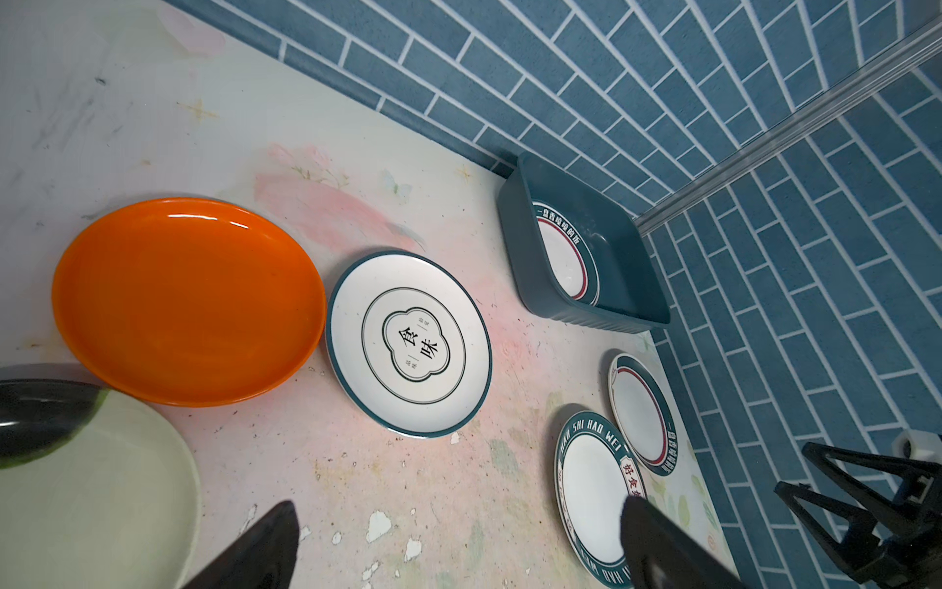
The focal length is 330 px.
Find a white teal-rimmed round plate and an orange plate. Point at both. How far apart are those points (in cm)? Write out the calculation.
White teal-rimmed round plate: at (407, 332), depth ≈ 33.5 cm
Orange plate: at (191, 305), depth ≈ 23.7 cm
Offset across the image ≈ 14.1 cm
Depth offset = 33.5 - 23.7 = 9.8 cm
Total distance = sqrt(offset across the image^2 + depth offset^2) = sqrt(14.1^2 + 9.8^2) = 17.2 cm
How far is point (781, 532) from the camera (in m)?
0.56
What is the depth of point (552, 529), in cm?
35.8
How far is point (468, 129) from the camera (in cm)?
51.7
